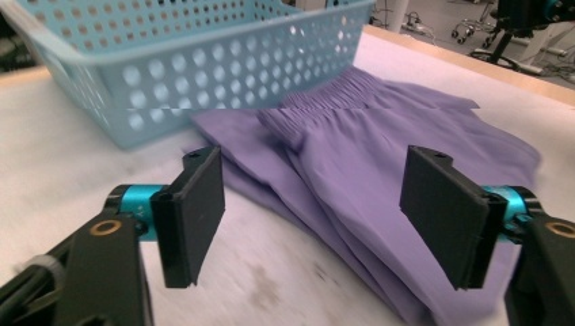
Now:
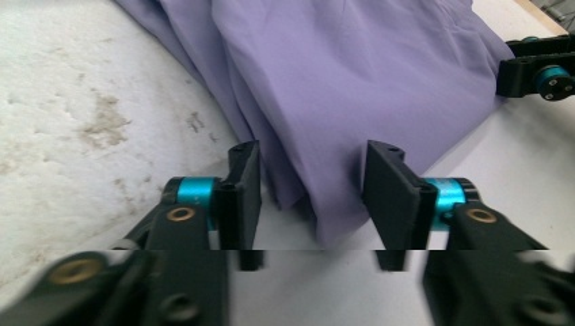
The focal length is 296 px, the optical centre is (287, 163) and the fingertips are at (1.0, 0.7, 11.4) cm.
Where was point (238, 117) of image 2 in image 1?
[351, 258]
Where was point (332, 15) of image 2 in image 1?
[386, 156]
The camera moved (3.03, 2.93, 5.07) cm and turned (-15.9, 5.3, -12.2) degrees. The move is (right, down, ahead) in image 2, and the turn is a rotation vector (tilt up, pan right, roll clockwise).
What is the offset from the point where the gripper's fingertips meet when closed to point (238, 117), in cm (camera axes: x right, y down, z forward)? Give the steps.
Same point in image 1: (351, 258)
Lens distortion: small
With the camera's turn undone = (351, 258) rotated by (15.9, -5.3, 12.2) degrees = (309, 180)
Shift in x = 309 − 238 = 71 px
Pixels from centre = 309 − 287 = 22 px
Depth = (focal length × move right − pixels from centre × move ahead) ÷ shift = (296 × 3.03 − 22 × 5.07) ÷ 71 = (896.88 − 111.54) ÷ 71 = 785.34 ÷ 71 = 11.1 cm
Right of the camera = (x − centre x) × depth ÷ focal length = (238 − 287) × 11.1 ÷ 296 = -1.8 cm
Down from the camera = (y − centre y) × depth ÷ focal length = (117 − 163) × 11.1 ÷ 296 = -1.7 cm
From the fingertips = (right, down, depth) − fingertips = (-1.8, -1.7, 11.1) − (1.0, 0.7, 11.4) = (-2.8, -2.4, -0.3) cm
Is that point where the fingertips would close? no
